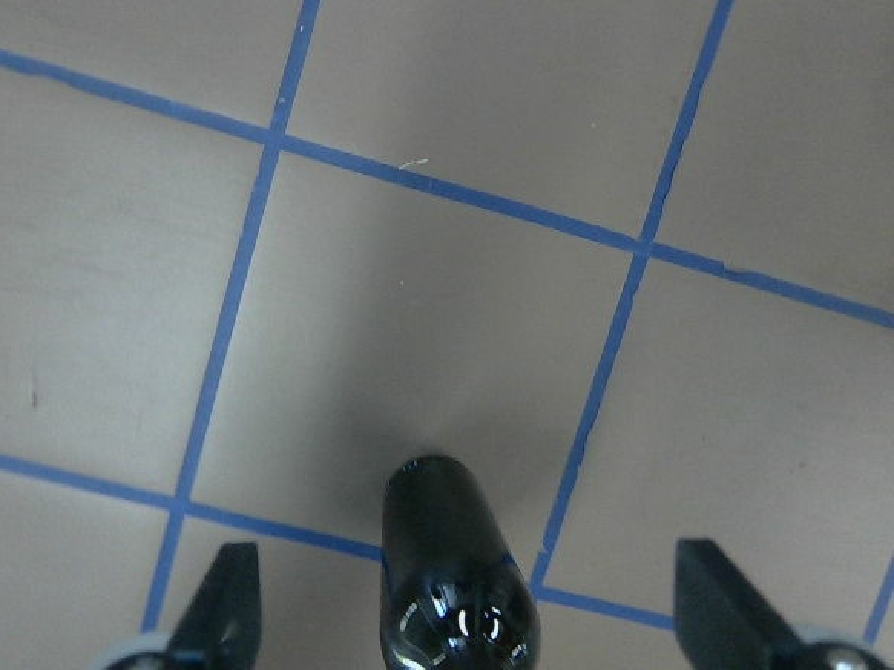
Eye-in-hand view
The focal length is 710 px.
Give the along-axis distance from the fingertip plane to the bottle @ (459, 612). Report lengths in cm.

13.5 cm

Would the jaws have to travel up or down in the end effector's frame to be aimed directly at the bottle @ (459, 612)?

down

